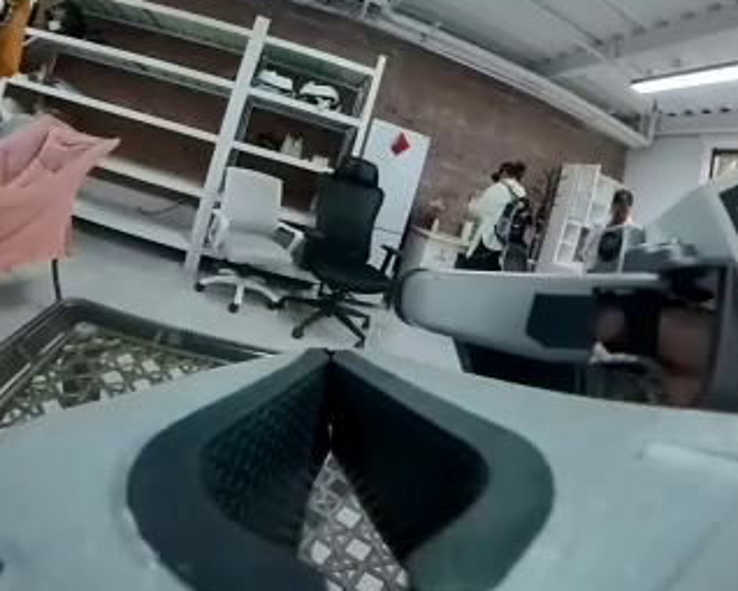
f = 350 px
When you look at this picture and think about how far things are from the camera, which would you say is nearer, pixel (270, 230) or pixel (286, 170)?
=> Looks like pixel (270, 230).
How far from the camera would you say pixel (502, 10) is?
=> Approximately 2.44 meters.
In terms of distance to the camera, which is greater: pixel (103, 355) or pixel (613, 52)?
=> It would be pixel (613, 52).
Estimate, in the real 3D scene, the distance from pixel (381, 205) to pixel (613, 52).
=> 2.70 meters or so.
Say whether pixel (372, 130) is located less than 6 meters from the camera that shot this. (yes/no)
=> yes
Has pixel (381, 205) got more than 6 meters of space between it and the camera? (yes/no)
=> no
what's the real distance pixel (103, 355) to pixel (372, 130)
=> approx 2.61 meters
